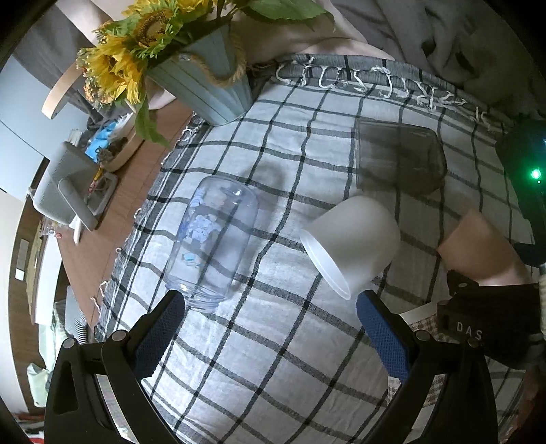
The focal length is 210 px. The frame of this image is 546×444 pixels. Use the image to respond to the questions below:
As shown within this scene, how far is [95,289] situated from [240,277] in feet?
1.120

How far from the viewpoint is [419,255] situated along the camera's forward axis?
16.6 cm

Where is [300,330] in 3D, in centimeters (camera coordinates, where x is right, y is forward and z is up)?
(2.8, 18.0, -9.2)

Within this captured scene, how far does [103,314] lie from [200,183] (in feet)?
1.040

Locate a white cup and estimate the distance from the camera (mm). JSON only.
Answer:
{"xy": [354, 239], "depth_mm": 133}

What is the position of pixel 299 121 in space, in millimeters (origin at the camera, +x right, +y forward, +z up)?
(41, 266, 156)

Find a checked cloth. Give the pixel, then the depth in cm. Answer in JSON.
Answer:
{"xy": [307, 341], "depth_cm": 17.4}

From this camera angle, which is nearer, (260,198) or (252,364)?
(252,364)

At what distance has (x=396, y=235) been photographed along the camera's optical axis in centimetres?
13.7

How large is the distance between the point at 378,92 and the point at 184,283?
36.4cm

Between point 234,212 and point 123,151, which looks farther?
point 123,151

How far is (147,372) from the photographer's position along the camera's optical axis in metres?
0.059

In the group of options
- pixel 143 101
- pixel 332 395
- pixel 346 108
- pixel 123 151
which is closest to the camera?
pixel 332 395

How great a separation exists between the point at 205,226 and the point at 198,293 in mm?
59

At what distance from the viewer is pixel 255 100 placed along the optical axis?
1.044ft

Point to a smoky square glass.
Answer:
(396,153)

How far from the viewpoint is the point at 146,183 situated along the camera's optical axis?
0.341m

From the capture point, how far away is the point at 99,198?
379 millimetres

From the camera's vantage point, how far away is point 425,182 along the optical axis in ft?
0.532

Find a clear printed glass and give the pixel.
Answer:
[211, 239]

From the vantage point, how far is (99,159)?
367mm
